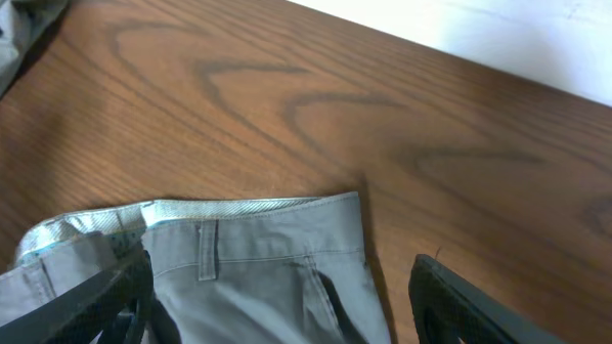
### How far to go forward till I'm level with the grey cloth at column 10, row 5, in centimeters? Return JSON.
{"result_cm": 25.5}

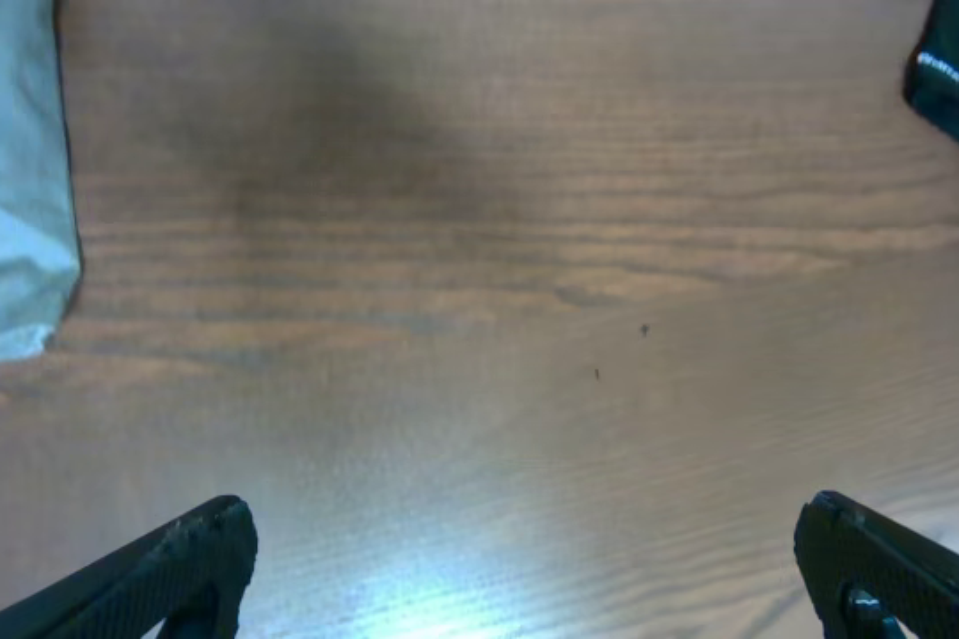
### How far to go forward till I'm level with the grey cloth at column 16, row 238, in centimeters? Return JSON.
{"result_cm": 14.7}

